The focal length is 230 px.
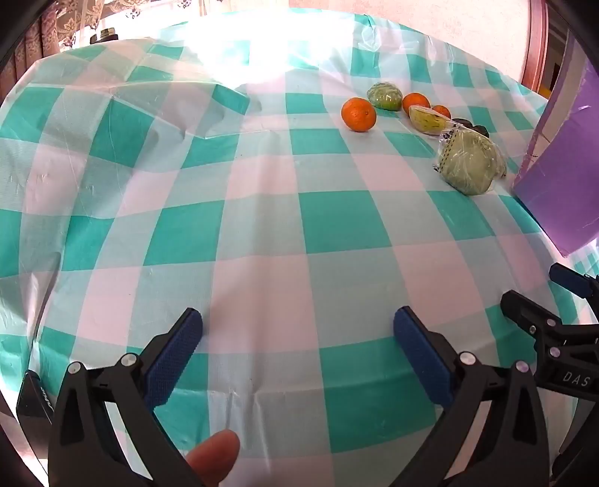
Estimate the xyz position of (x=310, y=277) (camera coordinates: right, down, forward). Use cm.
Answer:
(0.7, 1.7, 13.0)

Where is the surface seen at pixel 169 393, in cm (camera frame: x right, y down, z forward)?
(-4.9, 5.6, 6.5)

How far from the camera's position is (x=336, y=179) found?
0.599 ft

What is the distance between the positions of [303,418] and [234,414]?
32 millimetres

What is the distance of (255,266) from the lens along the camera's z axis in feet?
0.439

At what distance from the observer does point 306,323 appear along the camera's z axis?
11.4 cm

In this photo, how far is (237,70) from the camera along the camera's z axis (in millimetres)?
269

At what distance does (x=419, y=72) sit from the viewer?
0.291 m

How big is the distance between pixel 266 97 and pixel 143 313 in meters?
0.313

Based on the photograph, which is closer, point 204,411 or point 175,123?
point 204,411

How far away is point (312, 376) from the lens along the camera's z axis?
0.097 m

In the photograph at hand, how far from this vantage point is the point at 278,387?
9.4cm

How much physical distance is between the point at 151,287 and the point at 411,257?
16.8cm

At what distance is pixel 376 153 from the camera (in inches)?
8.31

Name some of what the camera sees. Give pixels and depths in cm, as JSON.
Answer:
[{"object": "teal-and-white checked tablecloth", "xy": [261, 232], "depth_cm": 14.9}]

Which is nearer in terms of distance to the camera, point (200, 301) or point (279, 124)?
point (200, 301)

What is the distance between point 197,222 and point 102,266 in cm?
9.0

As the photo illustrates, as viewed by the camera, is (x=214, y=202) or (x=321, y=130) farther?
(x=321, y=130)
